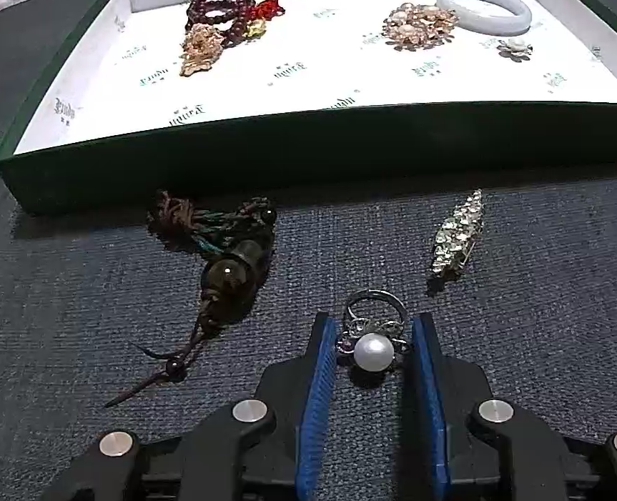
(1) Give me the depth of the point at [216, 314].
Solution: ~13.5 cm
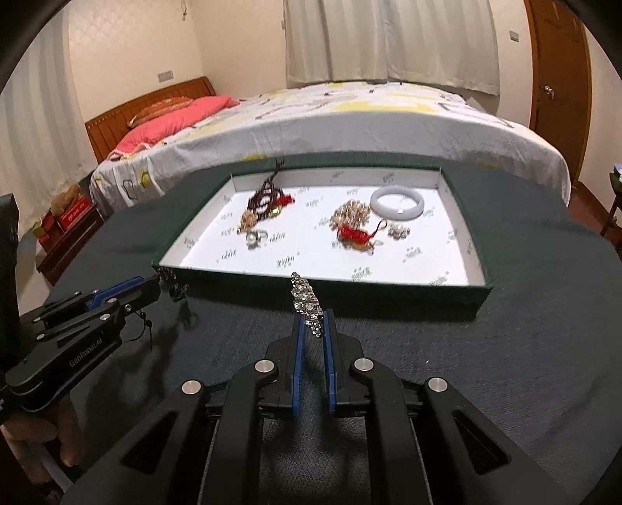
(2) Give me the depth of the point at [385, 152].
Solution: ~45.4 cm
